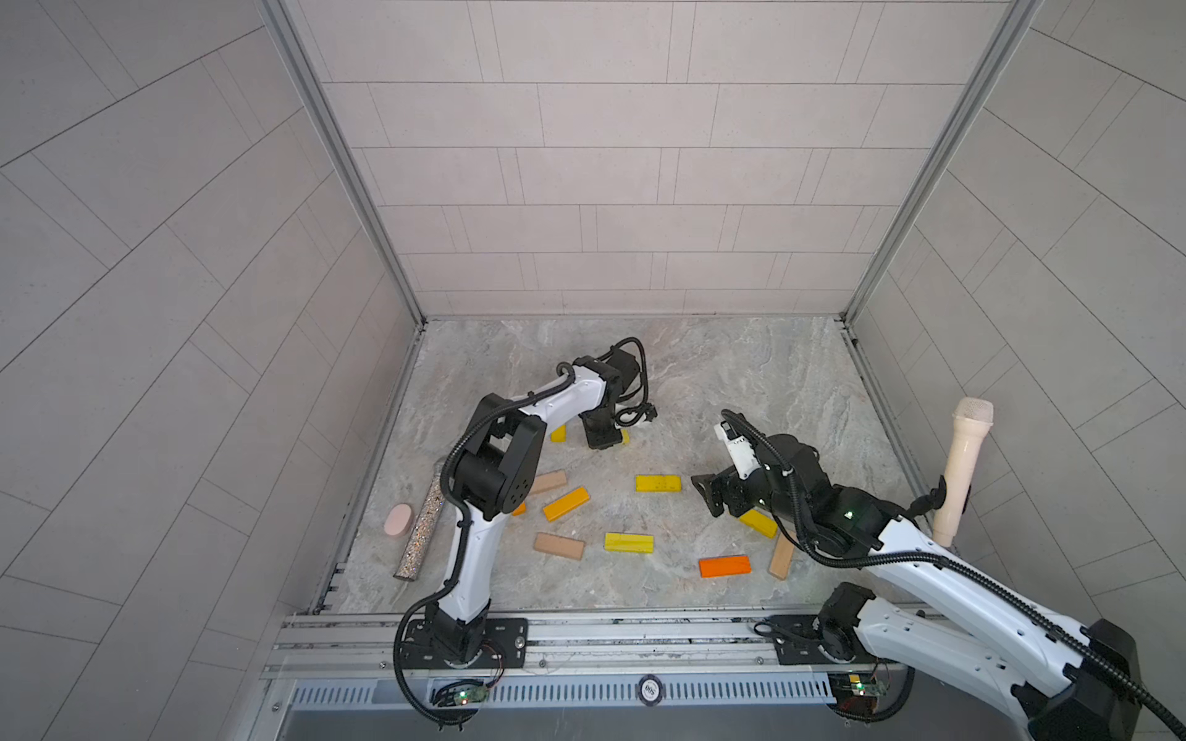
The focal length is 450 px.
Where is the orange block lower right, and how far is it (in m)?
(716, 565), 0.827 m
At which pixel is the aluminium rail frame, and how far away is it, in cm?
(560, 643), 75.1 cm
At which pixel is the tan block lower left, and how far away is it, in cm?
(547, 543), 85.2 cm
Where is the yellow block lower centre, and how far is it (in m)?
(626, 543), 0.845 m
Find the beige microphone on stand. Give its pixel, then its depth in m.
(972, 418), 0.661 m
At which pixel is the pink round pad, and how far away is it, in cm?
(398, 520), 85.9 cm
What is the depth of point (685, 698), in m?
0.701
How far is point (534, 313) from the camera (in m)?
1.249
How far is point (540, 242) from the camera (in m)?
1.082
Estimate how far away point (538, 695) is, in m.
0.700
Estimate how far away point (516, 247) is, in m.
1.096
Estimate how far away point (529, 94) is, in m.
0.837
